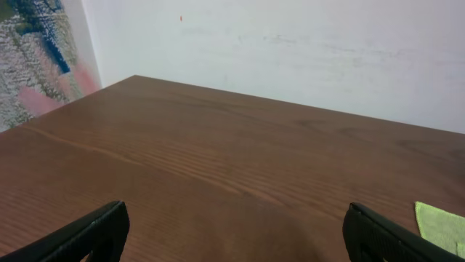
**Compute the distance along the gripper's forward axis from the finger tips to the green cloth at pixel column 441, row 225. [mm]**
148 millimeters

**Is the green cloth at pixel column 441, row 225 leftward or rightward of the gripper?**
right

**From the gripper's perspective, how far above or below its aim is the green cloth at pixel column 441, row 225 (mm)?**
down by 170 millimeters

